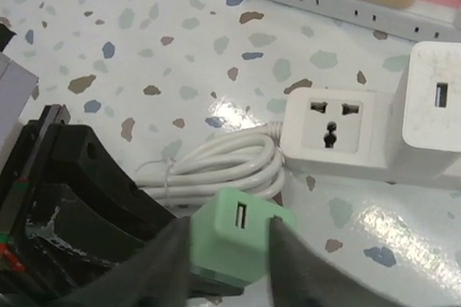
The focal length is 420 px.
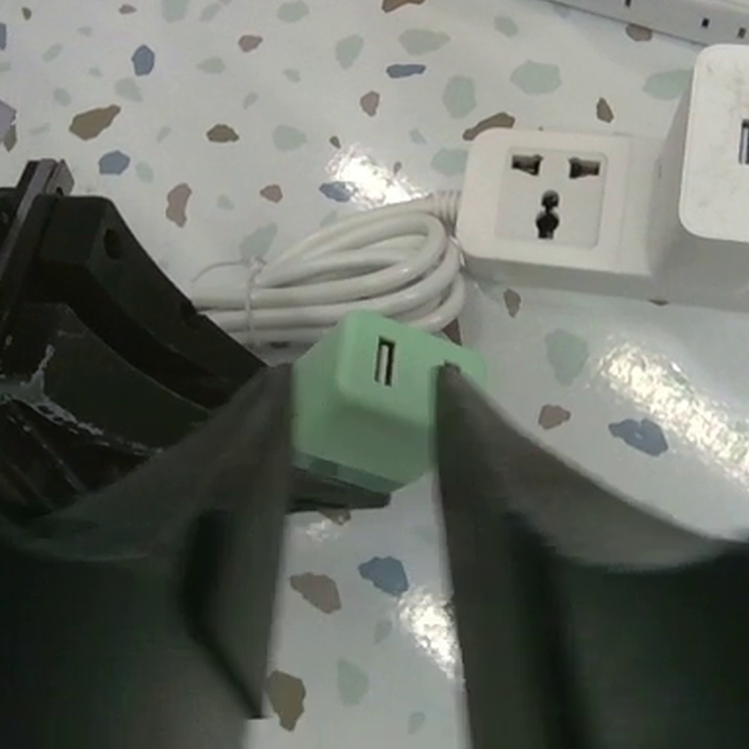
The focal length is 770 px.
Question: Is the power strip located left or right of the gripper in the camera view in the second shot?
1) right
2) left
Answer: 1) right

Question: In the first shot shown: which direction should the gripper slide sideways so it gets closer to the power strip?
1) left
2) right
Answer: 2) right

